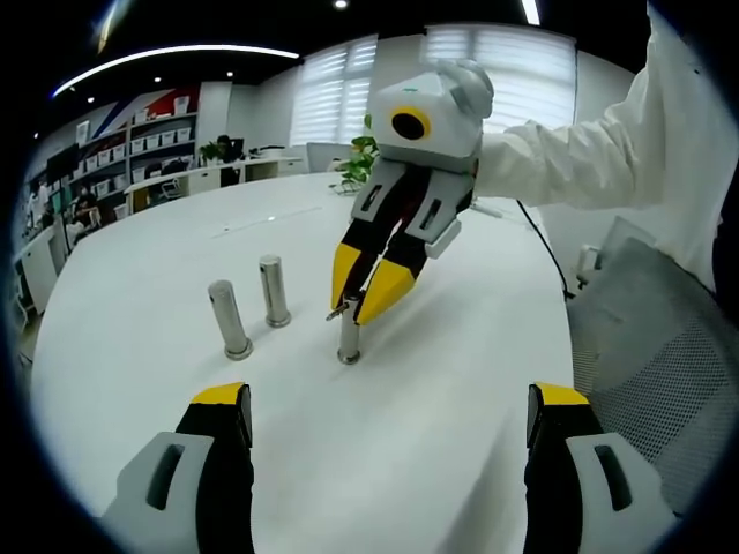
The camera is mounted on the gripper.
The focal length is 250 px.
What distance separates the surface at 483,425 from the camera in inches? Just the number.
5.8
nearer the camera? the surface at 398,135 or the surface at 411,307
surface at 398,135
depth from camera for the surface at 522,96
(Unit: inches) Just the number.
61.3
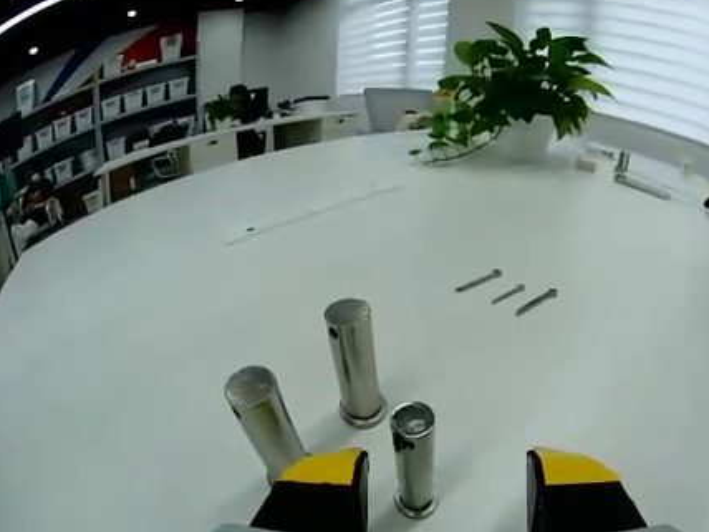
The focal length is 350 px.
What distance separates the surface at 426,88 from the camera in inches? Just the number.
112.6
nearer the camera? the surface at 299,254 or the surface at 236,65
surface at 299,254
depth from camera for the surface at 577,242
(Unit: inches) Just the number.
13.4
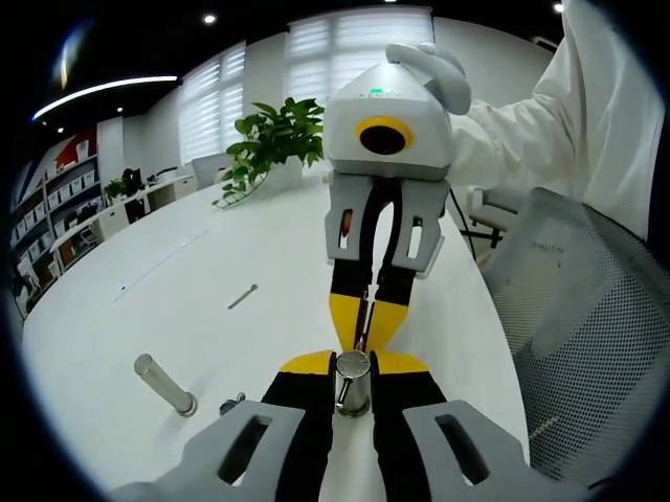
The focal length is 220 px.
What distance separates the surface at 336,156 from the camera in inches? Just the number.
4.8
nearer the camera? the surface at 253,256 or the surface at 236,126
surface at 253,256
depth from camera for the surface at 347,151
(Unit: inches) Just the number.
4.5
